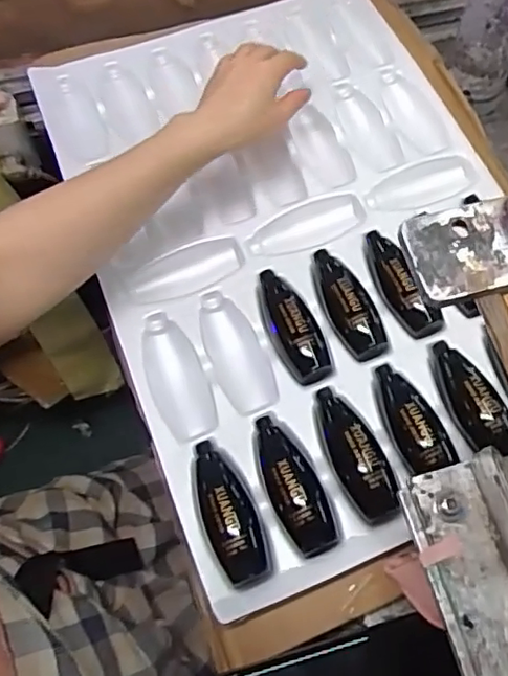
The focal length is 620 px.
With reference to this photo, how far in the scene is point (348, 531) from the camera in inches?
17.54

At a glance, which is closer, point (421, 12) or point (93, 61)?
point (93, 61)

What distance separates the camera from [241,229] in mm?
559

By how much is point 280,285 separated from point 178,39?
0.32 metres

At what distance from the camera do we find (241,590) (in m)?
0.44

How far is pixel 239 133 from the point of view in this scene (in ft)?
1.64

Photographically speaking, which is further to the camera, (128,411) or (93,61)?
(128,411)

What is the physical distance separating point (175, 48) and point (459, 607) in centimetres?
59.9

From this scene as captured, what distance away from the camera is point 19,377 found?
1.30 metres

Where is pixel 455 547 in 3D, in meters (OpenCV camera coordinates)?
(0.102, 0.106, 0.314)

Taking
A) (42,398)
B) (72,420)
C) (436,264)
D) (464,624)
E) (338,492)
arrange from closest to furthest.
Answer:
(436,264) < (464,624) < (338,492) < (42,398) < (72,420)

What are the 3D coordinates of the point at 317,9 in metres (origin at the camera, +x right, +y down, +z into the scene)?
(0.070, -0.362, 0.667)

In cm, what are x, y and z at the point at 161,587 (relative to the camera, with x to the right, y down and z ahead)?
(-9.3, 25.4, 65.6)

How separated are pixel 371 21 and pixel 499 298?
22.46 inches

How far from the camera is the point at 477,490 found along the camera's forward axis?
0.33 m

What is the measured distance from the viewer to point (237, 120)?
499 mm

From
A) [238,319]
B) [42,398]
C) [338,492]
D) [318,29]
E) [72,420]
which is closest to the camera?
[338,492]

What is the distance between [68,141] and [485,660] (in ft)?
1.83

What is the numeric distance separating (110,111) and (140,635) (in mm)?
486

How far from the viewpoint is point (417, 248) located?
194 millimetres

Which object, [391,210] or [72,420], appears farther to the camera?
[72,420]

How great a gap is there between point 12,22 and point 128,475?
59.6cm

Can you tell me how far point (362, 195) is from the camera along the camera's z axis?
56.7 centimetres
